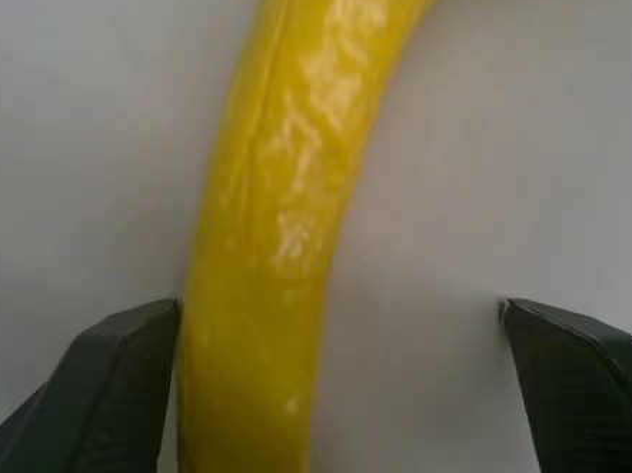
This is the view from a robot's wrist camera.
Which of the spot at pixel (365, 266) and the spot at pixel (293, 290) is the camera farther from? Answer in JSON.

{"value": "spot at pixel (365, 266)"}

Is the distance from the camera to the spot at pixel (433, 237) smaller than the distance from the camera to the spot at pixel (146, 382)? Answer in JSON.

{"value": false}

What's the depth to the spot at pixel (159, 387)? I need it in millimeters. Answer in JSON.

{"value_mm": 78}

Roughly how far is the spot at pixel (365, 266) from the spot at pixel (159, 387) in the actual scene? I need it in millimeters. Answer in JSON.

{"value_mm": 44}

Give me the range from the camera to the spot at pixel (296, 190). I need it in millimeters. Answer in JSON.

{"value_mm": 75}

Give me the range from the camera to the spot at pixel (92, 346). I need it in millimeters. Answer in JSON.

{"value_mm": 70}

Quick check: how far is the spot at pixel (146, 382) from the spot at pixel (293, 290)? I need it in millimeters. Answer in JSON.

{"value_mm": 23}

